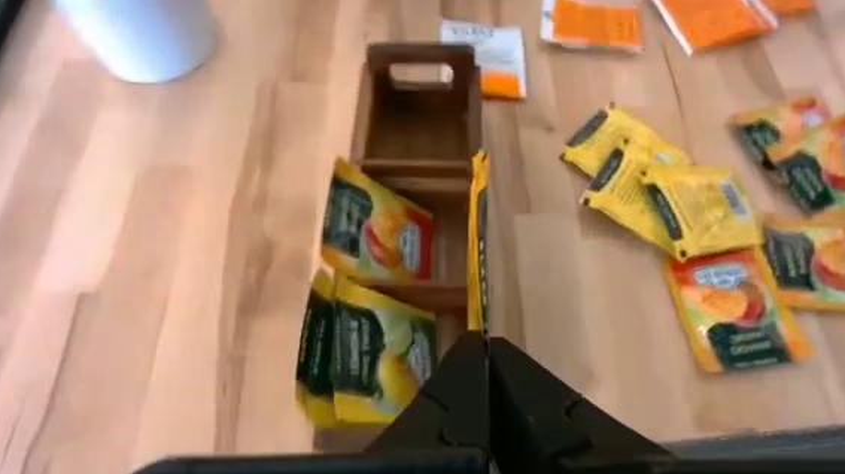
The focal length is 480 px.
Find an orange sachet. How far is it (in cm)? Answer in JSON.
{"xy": [708, 21], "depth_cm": 40.2}
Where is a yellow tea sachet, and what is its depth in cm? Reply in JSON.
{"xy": [738, 324], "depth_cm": 28.7}
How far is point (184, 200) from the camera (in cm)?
33.5
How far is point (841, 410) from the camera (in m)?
0.27
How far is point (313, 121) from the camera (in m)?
0.37
